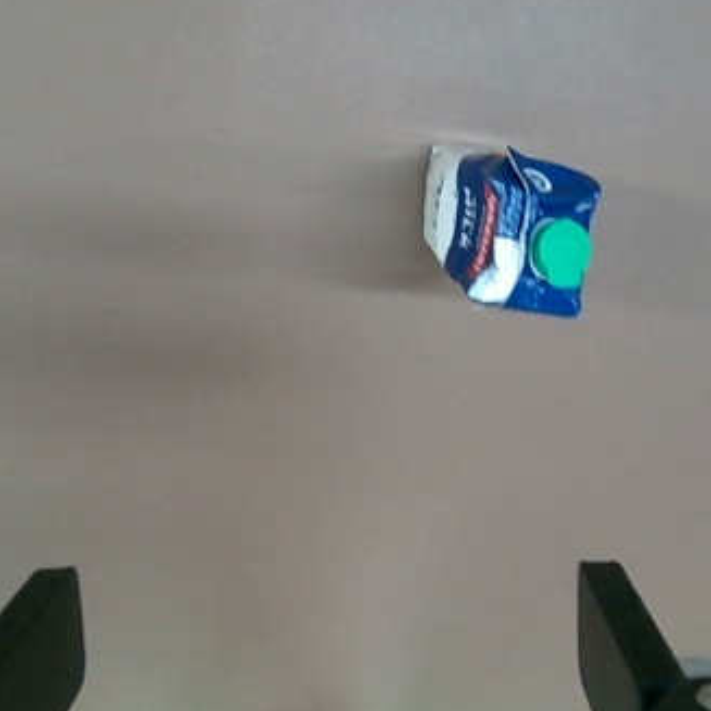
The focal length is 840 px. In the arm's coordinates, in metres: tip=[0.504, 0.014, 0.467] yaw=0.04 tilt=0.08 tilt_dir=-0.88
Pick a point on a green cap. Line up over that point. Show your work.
Green cap: at (562, 246)
Where the gripper would land: (332, 236)
Error right in the picture: about 0.120 m
Error up in the picture: about 0.020 m
Picture right, in the arm's axes = (cos(yaw), sin(yaw)) = (cos(0.04), sin(0.04)) = (0.999, 0.040)
Picture up, in the arm's axes = (-sin(yaw), cos(yaw)) = (-0.040, 0.999)
Move = error right * picture right + error up * picture up = 0.120 * (0.999, 0.040) + 0.020 * (-0.040, 0.999) = (0.119, 0.025) m
New position = tip + move = (0.504, 0.014) + (0.119, 0.025) = (0.623, 0.039) m
Length of the move = sqrt(0.119^2 + 0.025^2) = 0.122 m
Already lined up (within 0.02 m)? 0.122 >= 0.02, so no
